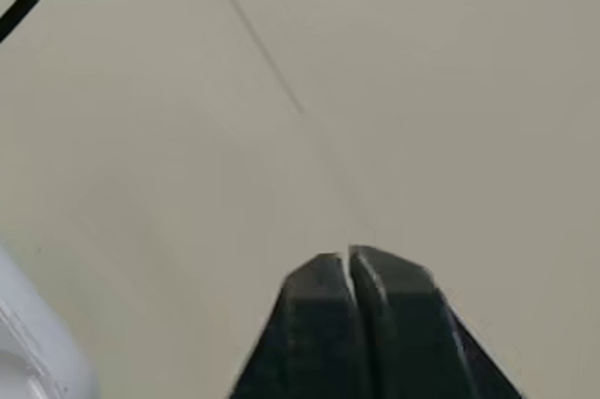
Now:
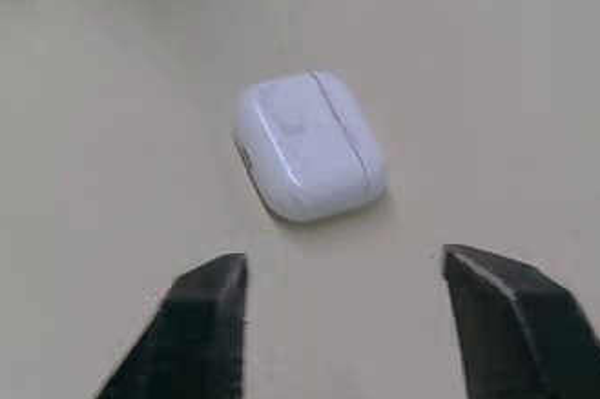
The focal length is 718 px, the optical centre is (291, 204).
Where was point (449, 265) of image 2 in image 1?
on the gripper
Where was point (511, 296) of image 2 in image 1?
on the gripper
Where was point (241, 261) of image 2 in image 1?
on the gripper
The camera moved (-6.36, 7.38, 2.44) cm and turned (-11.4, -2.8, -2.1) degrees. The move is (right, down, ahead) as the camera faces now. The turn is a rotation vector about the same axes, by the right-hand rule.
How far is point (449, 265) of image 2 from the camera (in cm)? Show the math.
In image 1: it moves with the camera, so can't triangulate
Depth ≈ 10.1 cm
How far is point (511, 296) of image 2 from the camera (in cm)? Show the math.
In image 1: it moves with the camera, so can't triangulate
Depth ≈ 7.5 cm
